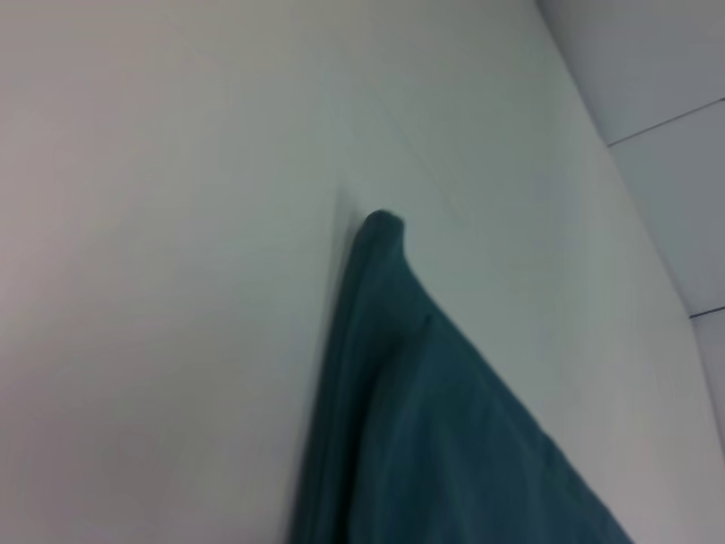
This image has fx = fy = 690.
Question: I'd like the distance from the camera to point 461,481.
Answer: Somewhere near 27 cm.

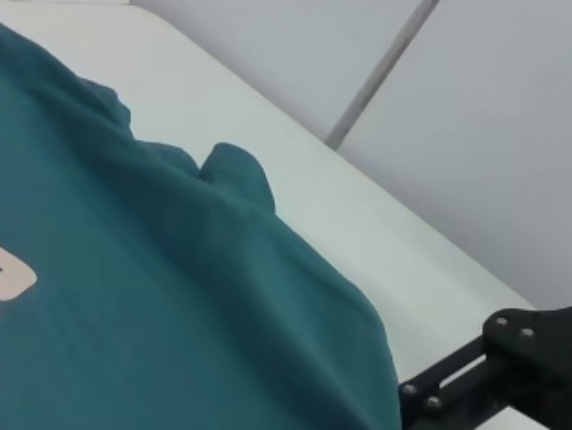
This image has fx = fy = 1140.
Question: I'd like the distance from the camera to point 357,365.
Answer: Somewhere near 52 cm.

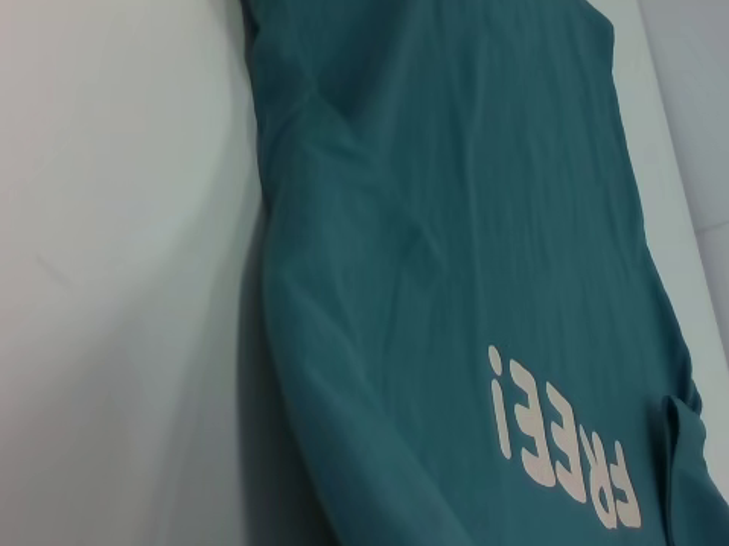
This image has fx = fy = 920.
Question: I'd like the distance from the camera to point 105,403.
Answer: Somewhere near 20 cm.

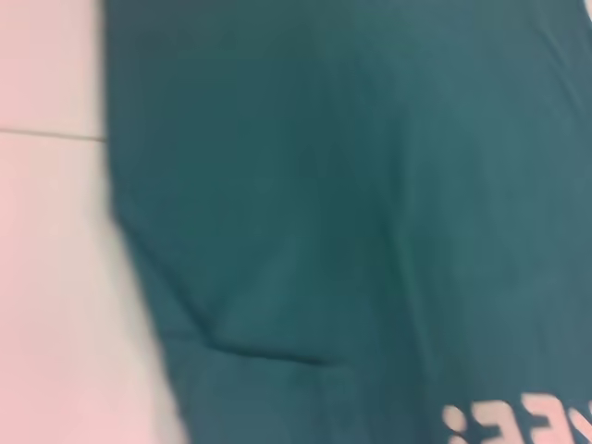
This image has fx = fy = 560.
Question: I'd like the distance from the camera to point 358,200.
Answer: Somewhere near 37 cm.

